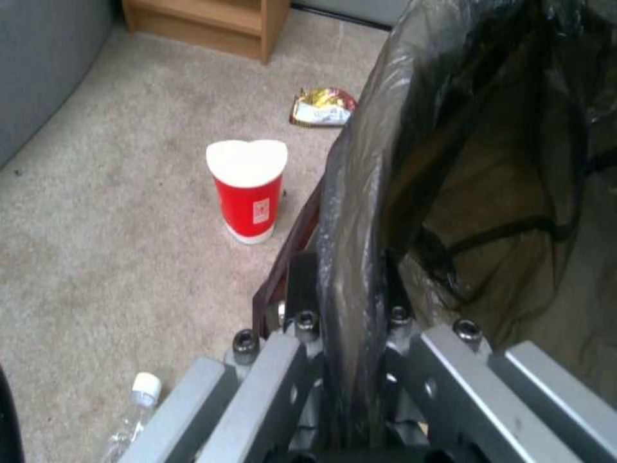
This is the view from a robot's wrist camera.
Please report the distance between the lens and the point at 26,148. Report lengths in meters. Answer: Roughly 0.587 m from the viewpoint.
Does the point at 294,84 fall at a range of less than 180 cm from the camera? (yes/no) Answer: yes
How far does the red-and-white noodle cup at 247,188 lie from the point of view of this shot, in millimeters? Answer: Close to 472 mm.
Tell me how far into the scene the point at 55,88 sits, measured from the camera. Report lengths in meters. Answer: About 0.646 m from the camera.
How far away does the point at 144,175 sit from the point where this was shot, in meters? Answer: Roughly 0.593 m.
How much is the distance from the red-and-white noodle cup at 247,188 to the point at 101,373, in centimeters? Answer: approx 26.8 cm
